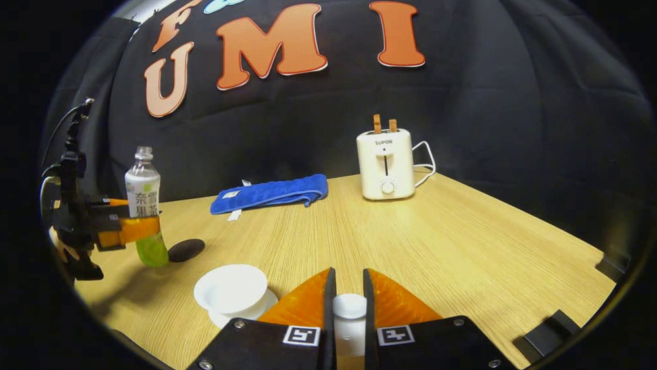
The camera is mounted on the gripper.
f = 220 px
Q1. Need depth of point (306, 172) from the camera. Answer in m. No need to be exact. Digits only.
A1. 0.72

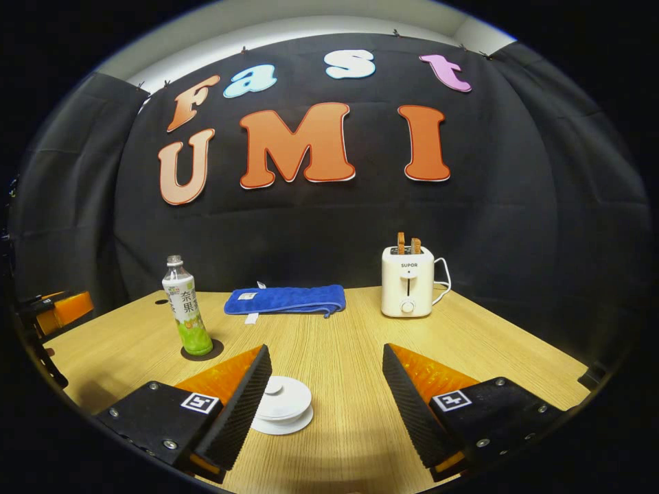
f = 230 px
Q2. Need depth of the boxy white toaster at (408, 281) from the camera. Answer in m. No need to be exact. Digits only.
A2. 0.47

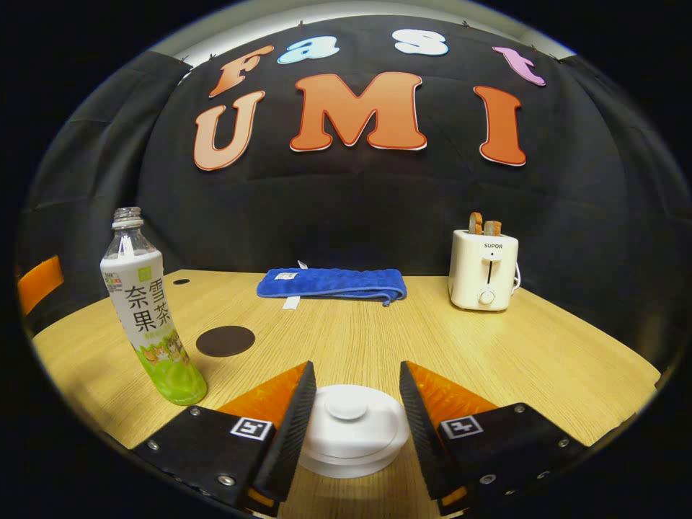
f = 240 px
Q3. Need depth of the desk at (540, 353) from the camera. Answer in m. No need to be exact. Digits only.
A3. 0.22

